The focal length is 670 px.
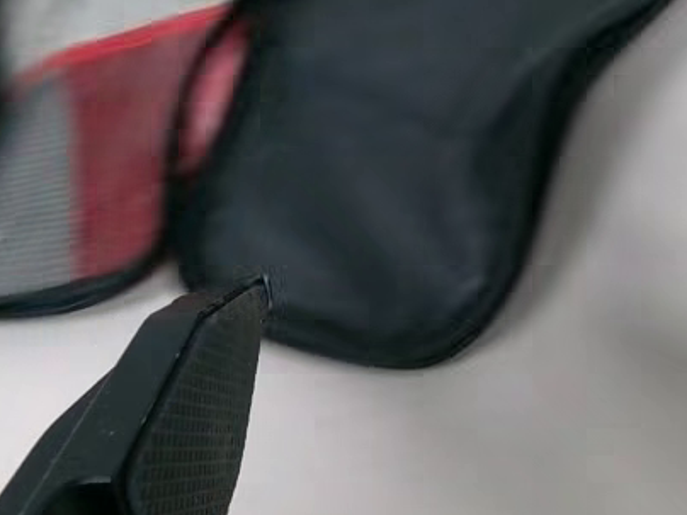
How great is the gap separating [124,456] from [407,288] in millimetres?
127

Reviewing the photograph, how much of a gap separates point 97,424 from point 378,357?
0.387ft

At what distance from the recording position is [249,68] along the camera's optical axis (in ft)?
0.783

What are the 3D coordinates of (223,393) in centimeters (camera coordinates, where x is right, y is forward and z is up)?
(-1.4, 8.5, -1.7)

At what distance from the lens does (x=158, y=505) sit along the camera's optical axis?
0.220 ft

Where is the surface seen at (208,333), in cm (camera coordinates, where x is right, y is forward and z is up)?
(-1.6, 8.1, -0.9)

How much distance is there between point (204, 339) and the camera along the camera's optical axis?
0.079m

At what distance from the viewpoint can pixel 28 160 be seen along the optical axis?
273 mm

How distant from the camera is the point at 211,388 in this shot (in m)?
0.080

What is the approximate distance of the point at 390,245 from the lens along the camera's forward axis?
0.629 feet

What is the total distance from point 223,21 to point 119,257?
94 mm

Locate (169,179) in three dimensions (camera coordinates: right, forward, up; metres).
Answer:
(-0.059, 0.238, 0.027)

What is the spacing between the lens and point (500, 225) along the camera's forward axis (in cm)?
17.8

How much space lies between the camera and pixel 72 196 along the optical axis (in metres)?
0.255

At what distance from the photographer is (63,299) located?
0.238m
